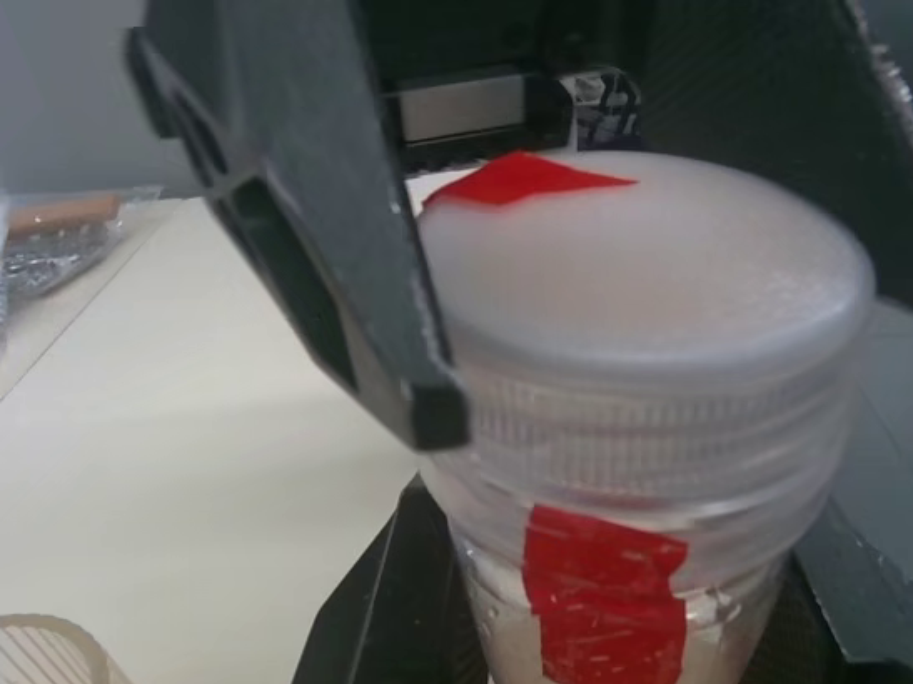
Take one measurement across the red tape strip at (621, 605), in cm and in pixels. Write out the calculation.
Physical span ≈ 1.3 cm
Edges: (528, 596), (682, 612)
Span in pixels = √((682 − 528)² + (612 − 596)²) = 155 px
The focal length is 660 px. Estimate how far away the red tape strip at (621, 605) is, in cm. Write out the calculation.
Depth = focal length × physical span / span in pixels = 660 × 1.3 / 155 = 5.5 cm
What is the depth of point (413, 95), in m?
0.098
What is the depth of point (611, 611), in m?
0.054
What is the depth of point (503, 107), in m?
0.103
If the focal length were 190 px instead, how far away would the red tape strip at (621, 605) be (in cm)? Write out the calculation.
Depth = focal length × physical span / span in pixels = 190 × 1.3 / 155 = 1.6 cm
